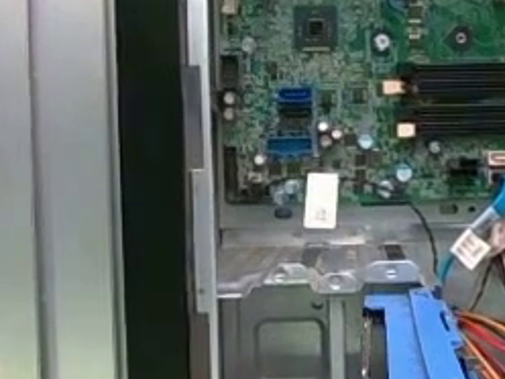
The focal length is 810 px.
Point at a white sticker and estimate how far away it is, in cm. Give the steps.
Position in the image: (320, 182)
Endpoints: (320, 226), (323, 174)
Size in pixels = sqrt((323 - 320)^2 + (226 - 174)^2) = 52 px
Physical size: about 2.3 cm
Depth = focal length * physical size / size in pixels = 810 * 2.3 / 52 = 35.8 cm
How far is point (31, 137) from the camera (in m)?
0.413
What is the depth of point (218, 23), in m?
0.394
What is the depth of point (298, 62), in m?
0.397
